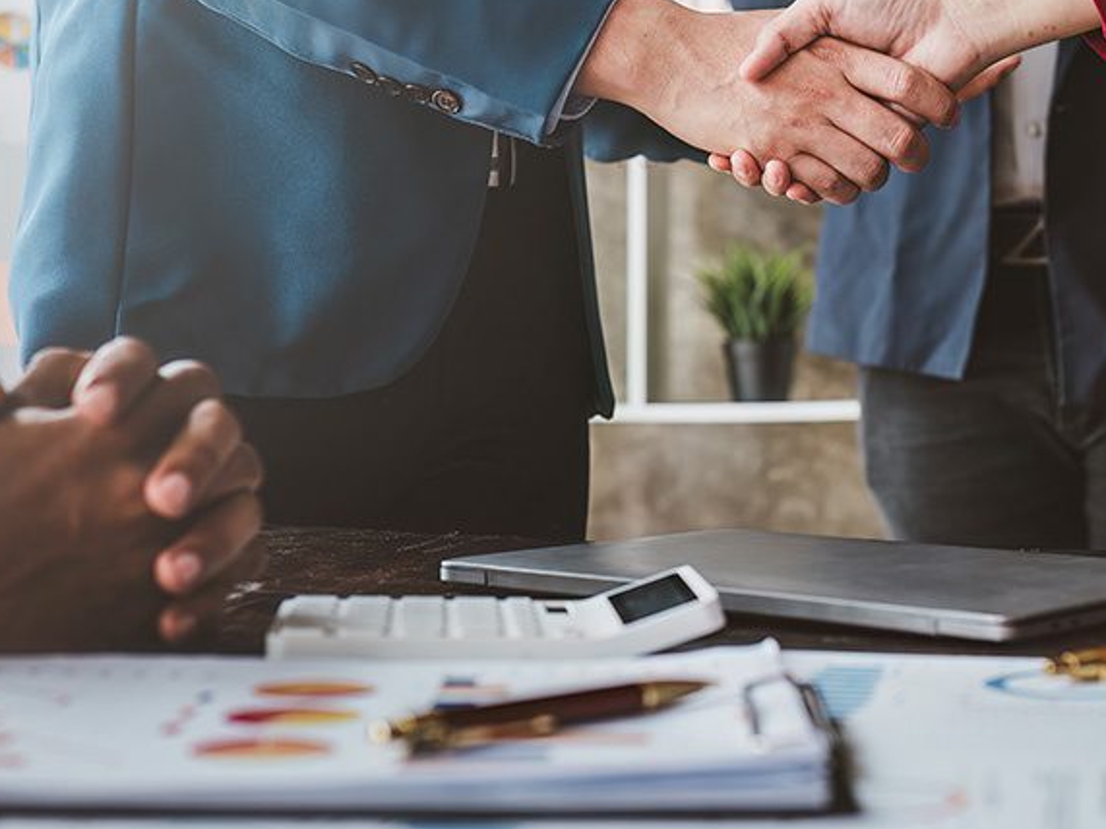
1. Which is further into the scene, the laptop or the shirt cuff at (570, 95)?
That would be the shirt cuff.
2. How far does the calculator at (498, 624) lie from the point of view of this shot? [centimeters]
Roughly 106.0 centimetres.
3. What does the calculator at (498, 624) measure lengthwise? [centimeters]
Probably 18.4 centimetres.
4. I'm trying to figure out if the pen at (531, 713) or the dark trousers at (1089, 456) is closer to the camera. Which?
The pen, by the look of it.
5. Please give distance of the laptop at (870, 583) from the shirt cuff at (570, 95). [centimeters]
Roughly 43.0 centimetres.
